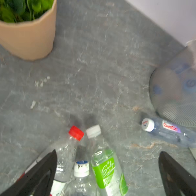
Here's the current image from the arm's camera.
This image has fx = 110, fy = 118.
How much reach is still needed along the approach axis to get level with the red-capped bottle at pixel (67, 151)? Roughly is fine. To be level with the red-capped bottle at pixel (67, 151), the gripper must still advance 0.09 m.
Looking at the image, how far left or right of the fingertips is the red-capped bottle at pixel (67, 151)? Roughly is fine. The lateral shift required before the jaws line up with the red-capped bottle at pixel (67, 151) is 0.07 m to the left.
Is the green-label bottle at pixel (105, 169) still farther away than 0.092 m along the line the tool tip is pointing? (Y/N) N
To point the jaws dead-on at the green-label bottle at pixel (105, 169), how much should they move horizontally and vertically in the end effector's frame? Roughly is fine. In the wrist camera view, aligning the jaws with the green-label bottle at pixel (105, 169) takes a move of 0.00 m to the right and 0.13 m down.
